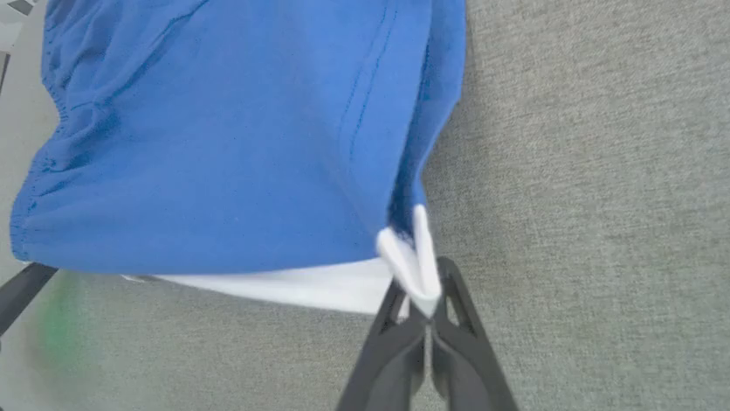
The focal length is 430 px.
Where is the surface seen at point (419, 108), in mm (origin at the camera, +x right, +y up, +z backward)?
(19, 33, -150)

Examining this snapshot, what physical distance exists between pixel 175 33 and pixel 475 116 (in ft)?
0.648

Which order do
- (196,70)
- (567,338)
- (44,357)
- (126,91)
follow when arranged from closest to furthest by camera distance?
(567,338), (196,70), (126,91), (44,357)

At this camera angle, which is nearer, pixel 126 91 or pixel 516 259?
pixel 516 259

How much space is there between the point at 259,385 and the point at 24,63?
0.495m

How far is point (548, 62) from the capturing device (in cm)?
14.2

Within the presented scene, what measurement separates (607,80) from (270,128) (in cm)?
14.0

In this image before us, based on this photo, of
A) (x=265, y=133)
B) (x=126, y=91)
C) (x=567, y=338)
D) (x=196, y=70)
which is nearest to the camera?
(x=567, y=338)

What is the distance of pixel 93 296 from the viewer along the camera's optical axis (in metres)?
0.315

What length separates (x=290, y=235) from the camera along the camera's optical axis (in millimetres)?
184

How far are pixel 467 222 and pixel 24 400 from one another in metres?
0.434

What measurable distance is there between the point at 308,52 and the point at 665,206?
132 millimetres

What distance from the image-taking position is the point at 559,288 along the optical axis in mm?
134

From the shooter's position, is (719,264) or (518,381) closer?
(719,264)

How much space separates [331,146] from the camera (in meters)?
0.152

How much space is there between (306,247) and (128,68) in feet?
0.614

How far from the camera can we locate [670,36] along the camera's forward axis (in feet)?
0.400

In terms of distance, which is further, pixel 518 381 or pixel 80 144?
pixel 80 144

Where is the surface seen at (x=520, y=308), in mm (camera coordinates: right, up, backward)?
(53, -35, -141)

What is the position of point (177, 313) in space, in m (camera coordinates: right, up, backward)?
(-0.106, -0.062, -0.255)

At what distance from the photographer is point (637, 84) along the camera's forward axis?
0.126 metres

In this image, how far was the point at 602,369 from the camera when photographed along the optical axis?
12.5 cm

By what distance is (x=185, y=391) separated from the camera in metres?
0.252
